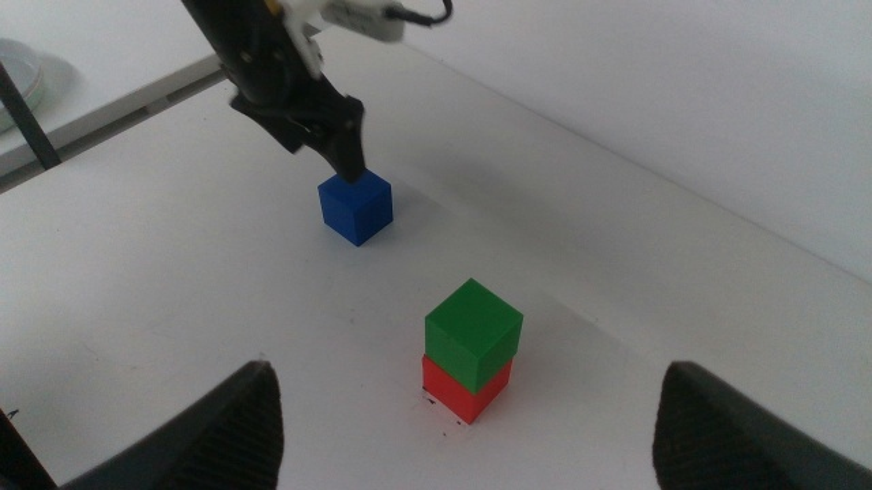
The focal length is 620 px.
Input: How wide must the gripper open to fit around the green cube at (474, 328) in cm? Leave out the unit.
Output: 6.7
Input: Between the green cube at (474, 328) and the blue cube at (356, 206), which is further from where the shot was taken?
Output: blue cube
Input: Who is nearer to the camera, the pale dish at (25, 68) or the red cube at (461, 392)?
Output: red cube
